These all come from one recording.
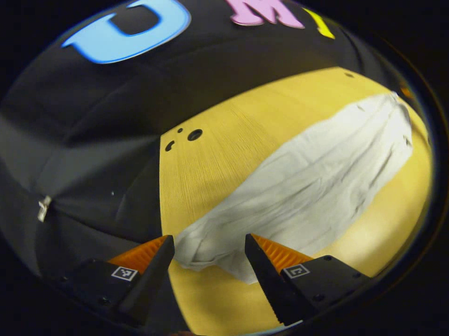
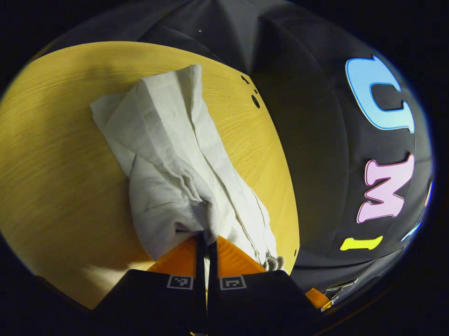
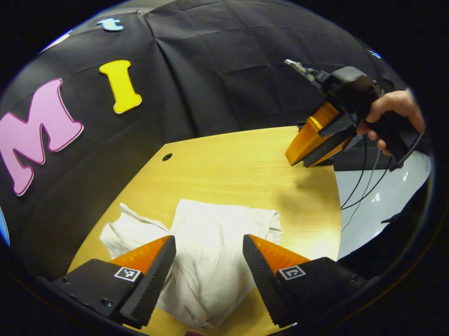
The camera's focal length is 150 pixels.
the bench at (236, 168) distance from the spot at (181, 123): 585 mm
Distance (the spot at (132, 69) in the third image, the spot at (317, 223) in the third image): 842 mm
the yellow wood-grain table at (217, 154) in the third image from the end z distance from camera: 363 mm
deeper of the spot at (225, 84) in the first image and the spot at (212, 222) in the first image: the spot at (225, 84) in the first image
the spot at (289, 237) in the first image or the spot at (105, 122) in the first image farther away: the spot at (105, 122) in the first image
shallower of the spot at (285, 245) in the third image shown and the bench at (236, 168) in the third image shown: the spot at (285, 245) in the third image shown
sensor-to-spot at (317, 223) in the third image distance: 191 mm
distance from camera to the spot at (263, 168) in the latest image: 378 mm
